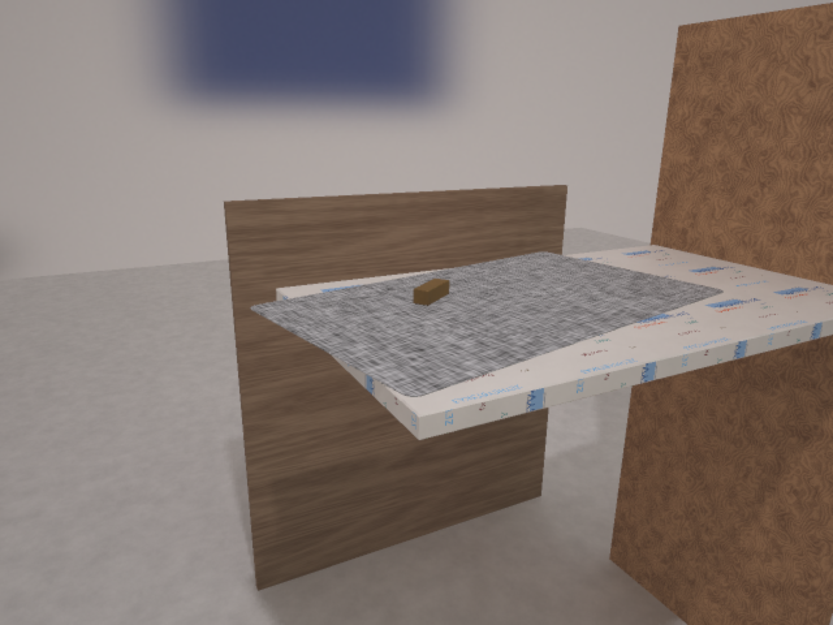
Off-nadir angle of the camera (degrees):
72
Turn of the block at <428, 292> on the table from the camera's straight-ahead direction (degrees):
27
